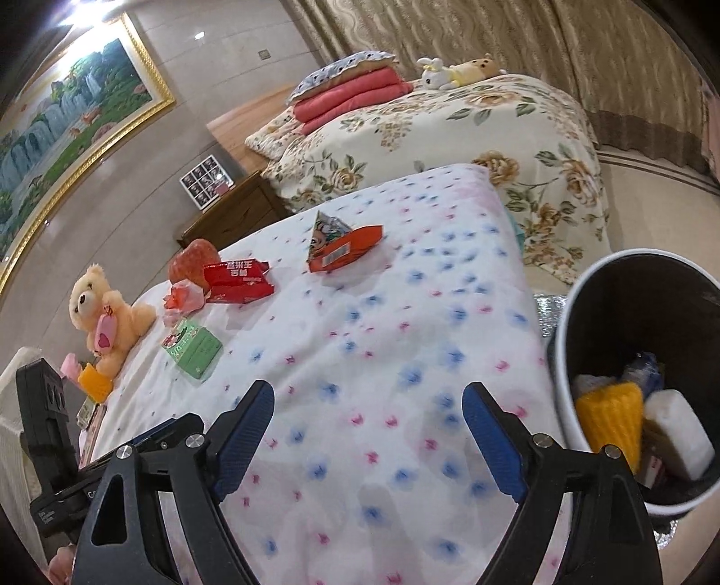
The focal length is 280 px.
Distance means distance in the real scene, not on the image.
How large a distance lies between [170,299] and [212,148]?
154.5cm

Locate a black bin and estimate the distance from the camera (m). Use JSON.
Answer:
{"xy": [562, 315], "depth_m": 0.150}

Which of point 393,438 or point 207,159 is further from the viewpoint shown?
point 207,159

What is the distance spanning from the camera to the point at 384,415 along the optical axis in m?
0.144

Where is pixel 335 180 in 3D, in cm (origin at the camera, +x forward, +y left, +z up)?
(106.9, 12.7, 54.0)

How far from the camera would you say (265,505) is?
5.04 inches

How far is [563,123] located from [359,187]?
2.538 ft

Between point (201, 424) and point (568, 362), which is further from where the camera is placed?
point (201, 424)

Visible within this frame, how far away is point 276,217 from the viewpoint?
54.28 inches

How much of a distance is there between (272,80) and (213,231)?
1308 millimetres

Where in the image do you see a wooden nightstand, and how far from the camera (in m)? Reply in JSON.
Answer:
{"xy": [234, 211], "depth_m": 1.211}

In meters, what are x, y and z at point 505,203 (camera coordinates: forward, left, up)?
(0.705, -0.412, 0.313)

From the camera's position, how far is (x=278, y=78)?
4.738ft

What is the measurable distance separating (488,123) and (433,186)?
0.542 metres

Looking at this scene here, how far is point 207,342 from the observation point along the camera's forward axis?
252mm

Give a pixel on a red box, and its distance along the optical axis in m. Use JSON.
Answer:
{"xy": [238, 279], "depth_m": 0.272}

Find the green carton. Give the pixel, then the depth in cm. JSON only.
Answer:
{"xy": [194, 348], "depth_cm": 23.8}

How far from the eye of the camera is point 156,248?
4.100ft

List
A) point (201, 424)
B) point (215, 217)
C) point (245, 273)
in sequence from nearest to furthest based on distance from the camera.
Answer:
point (201, 424), point (245, 273), point (215, 217)

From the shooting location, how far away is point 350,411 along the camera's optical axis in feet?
0.506

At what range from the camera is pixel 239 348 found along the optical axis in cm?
24.3

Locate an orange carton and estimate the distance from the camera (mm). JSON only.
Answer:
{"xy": [344, 245], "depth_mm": 232}
